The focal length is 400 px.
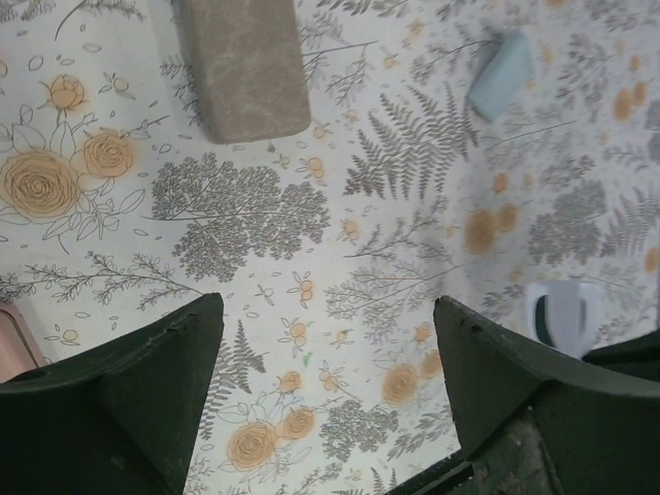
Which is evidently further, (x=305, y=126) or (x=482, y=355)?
(x=305, y=126)

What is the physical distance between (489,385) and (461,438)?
31mm

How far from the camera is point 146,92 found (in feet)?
0.825

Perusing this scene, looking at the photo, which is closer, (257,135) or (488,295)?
(257,135)

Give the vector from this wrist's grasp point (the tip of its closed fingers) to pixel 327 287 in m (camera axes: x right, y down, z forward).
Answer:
(-0.001, 0.010, 0.183)

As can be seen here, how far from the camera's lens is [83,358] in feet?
0.281

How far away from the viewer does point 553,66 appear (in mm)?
427

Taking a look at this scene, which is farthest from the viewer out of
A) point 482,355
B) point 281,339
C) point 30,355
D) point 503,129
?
point 503,129

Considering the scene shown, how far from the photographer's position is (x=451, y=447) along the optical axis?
0.432 m

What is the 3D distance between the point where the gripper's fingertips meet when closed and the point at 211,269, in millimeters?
160

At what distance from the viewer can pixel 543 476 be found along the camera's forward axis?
0.073 meters

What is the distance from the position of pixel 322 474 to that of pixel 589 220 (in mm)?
430

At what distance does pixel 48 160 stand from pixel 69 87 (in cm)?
4.4

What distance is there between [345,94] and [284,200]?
9.9 centimetres

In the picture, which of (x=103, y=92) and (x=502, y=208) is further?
(x=502, y=208)

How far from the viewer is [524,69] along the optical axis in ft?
1.224

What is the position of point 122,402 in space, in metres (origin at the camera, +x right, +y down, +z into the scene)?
(-0.041, 0.030, 0.078)

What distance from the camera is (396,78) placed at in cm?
33.7

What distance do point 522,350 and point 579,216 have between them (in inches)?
18.70

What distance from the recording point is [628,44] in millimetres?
485

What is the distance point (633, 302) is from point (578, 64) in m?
0.352

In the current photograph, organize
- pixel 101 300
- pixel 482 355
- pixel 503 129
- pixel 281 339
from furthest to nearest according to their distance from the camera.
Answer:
1. pixel 503 129
2. pixel 281 339
3. pixel 101 300
4. pixel 482 355

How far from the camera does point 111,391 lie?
74 mm

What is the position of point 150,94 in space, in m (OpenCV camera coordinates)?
(-0.115, -0.099, 0.253)

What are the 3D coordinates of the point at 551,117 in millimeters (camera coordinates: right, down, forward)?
(241, -147, 436)

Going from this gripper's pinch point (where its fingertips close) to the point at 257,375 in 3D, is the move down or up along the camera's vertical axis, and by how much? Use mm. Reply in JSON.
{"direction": "down", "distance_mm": 78}

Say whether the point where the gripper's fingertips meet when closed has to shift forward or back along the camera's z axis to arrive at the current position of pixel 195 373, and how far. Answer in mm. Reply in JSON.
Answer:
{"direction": "back", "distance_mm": 31}
